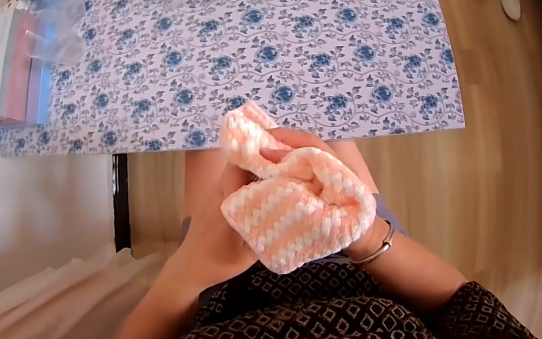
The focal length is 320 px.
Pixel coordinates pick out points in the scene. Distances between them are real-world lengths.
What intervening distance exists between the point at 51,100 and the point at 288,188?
1.465 ft

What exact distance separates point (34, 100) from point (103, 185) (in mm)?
510

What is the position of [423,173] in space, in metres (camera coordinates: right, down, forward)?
(0.511, 0.027, 0.997)

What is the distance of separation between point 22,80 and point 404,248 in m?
0.591

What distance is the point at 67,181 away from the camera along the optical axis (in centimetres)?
71.0

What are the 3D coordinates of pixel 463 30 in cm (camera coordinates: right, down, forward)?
(75.8, -49.2, 99.5)

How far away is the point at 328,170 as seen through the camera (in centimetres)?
21.2

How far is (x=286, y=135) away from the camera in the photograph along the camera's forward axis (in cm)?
26.4

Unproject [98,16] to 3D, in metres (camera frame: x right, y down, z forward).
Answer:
(-0.281, -0.247, 0.432)

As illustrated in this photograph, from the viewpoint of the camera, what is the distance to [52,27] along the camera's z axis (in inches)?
16.26

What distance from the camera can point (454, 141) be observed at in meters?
0.986

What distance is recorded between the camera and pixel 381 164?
982 mm

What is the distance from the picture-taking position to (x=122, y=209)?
39.50 inches

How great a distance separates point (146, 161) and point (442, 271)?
954mm

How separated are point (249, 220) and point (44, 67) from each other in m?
0.449

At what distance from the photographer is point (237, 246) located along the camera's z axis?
10.28 inches

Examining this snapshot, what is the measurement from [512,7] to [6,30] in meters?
1.635

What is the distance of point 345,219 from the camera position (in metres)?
0.202
